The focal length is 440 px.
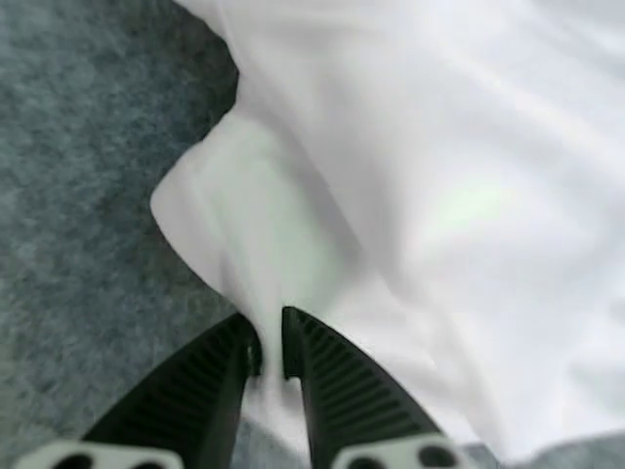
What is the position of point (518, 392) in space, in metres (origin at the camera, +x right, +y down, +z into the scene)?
(0.064, 0.049, 0.136)

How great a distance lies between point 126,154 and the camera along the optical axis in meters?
0.13

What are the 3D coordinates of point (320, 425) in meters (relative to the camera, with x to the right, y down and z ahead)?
(0.002, 0.037, 0.085)

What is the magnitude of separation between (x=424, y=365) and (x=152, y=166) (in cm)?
10.1

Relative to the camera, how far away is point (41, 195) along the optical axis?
132 millimetres

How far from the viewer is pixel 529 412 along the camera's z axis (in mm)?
137

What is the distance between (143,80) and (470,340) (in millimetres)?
124

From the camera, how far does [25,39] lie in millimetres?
128

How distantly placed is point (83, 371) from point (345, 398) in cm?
9.1

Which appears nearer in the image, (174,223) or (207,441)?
(207,441)

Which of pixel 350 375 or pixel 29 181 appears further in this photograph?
pixel 29 181

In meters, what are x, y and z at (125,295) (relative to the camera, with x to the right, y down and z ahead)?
(-0.056, 0.020, 0.137)

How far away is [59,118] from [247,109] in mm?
56

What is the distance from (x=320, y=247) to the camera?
0.430 ft

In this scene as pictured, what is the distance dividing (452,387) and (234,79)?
11.2 cm

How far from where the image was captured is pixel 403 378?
13.5 centimetres

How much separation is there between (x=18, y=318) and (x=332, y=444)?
0.356 ft

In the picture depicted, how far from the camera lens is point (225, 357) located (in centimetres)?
10.4

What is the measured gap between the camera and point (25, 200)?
0.434ft

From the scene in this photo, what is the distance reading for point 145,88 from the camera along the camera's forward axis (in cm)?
13.1

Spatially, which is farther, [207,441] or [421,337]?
[421,337]
